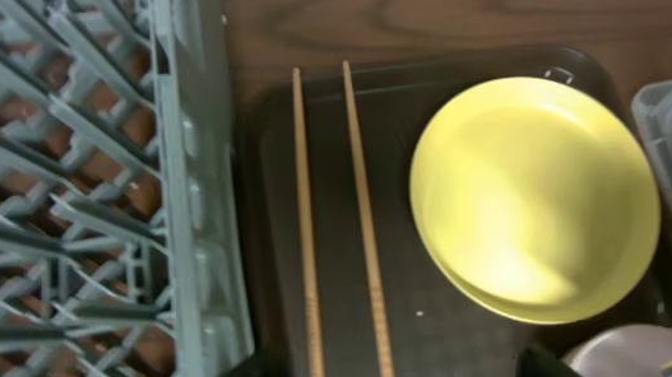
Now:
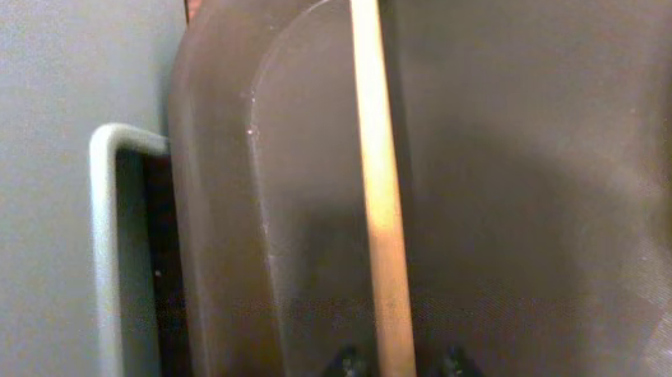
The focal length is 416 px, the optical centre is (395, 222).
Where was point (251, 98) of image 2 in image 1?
[260, 138]
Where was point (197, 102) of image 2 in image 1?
[242, 137]
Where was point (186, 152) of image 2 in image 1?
[239, 155]
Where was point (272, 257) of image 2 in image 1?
[268, 195]
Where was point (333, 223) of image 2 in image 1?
[291, 184]
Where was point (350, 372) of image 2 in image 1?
on the gripper
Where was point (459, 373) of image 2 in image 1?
on the gripper
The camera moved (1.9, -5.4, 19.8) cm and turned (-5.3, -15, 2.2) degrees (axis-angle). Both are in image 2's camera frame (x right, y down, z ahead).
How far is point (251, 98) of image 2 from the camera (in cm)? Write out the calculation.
Same point in image 1: (260, 138)
Lens distortion: small
Without the rotation = (260, 138) rotated by (5.3, 15, -2.2) degrees = (368, 105)
Shift in x = 368 − 251 = 117 px
Pixels from centre = 368 − 395 = -27 px
Depth = (focal length × move right − pixels from centre × move ahead) ÷ shift = (416 × 1.9 − (-27) × 19.8) ÷ 117 = (790.4 − (-534.6)) ÷ 117 = 1325 ÷ 117 = 11.3 cm
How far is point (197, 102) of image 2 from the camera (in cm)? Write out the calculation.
Same point in image 1: (242, 137)
Lens distortion: small
Without the rotation = (242, 137) rotated by (5.3, 15, -2.2) degrees = (352, 106)
Shift in x = 352 − 197 = 155 px
Pixels from centre = 352 − 395 = -43 px
Depth = (focal length × move right − pixels from centre × move ahead) ÷ shift = (416 × 1.9 − (-43) × 19.8) ÷ 155 = (790.4 − (-851.4)) ÷ 155 = 1641.8 ÷ 155 = 10.6 cm
